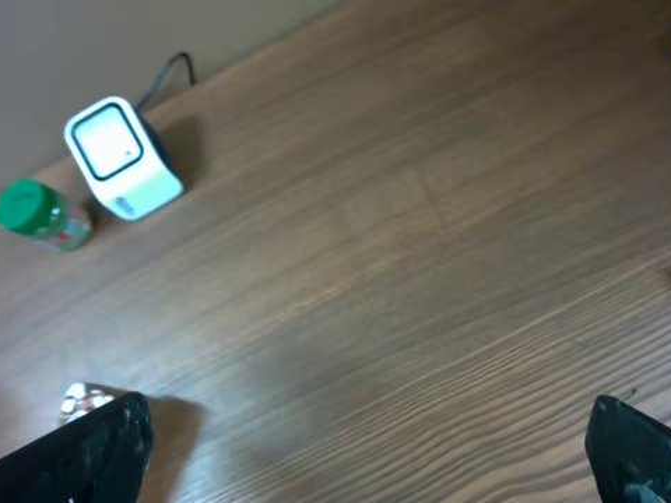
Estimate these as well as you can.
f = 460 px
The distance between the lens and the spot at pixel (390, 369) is 45.6 cm.
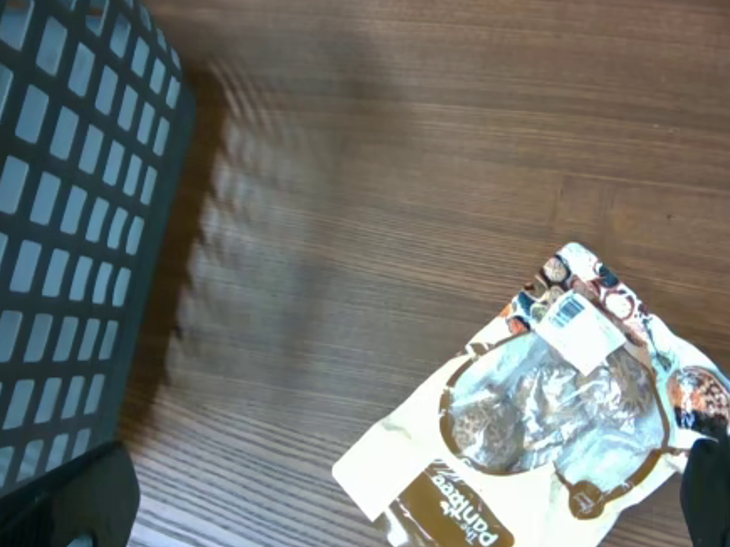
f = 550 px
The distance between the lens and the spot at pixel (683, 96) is 37.7 cm.
